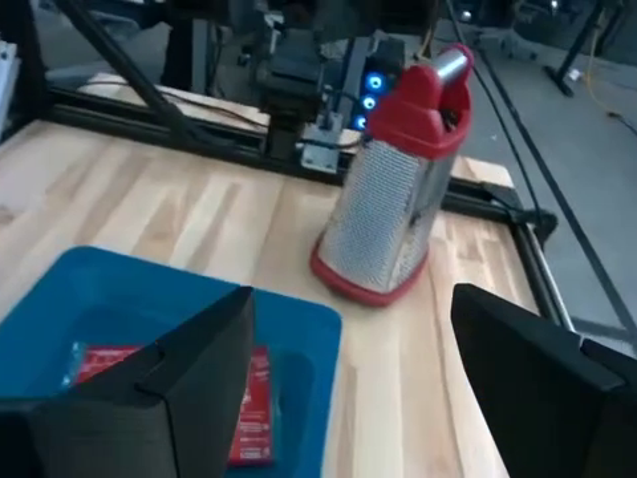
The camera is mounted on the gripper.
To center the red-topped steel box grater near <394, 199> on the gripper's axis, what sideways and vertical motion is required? right: 5.5 cm and down: 5.5 cm
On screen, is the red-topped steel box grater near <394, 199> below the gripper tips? no
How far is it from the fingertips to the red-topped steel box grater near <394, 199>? ~30.6 cm
